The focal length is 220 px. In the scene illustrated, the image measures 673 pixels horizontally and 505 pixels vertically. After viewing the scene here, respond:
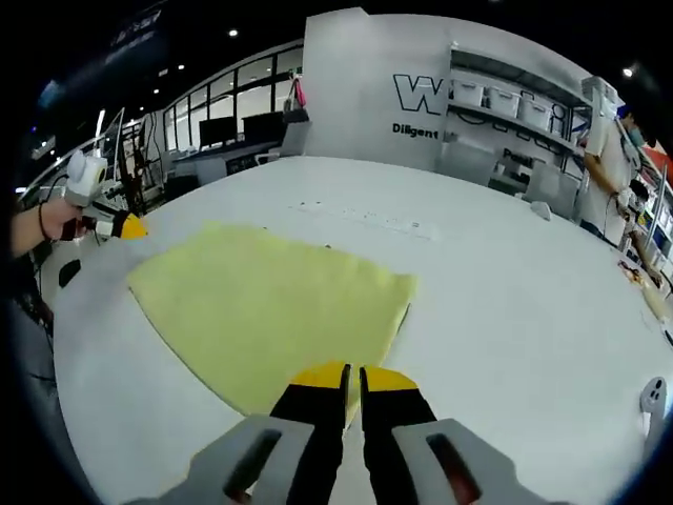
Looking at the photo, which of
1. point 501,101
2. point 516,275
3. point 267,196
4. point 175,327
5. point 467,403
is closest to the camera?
point 467,403

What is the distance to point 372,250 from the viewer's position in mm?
302

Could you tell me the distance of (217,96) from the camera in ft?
10.039

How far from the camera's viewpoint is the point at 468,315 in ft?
0.681

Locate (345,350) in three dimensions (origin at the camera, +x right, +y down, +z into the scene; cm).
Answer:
(-0.2, 6.8, 16.4)

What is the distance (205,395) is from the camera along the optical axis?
124mm

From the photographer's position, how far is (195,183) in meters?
1.941

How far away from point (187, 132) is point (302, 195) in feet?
19.028

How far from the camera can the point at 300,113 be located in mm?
2073

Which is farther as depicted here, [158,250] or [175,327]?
[158,250]

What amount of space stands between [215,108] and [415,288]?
532.4 centimetres

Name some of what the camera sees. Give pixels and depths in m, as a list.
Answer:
- white wall panel (389,95): 1.951 m
- garment (263,310): 0.198 m

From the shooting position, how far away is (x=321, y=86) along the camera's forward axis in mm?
2057

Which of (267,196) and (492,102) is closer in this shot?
(267,196)

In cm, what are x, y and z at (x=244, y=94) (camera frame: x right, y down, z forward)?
(-195.1, -318.0, 291.4)

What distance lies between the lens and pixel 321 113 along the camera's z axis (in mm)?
2259

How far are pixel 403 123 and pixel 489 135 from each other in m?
0.992

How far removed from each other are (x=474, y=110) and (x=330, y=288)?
2097 mm
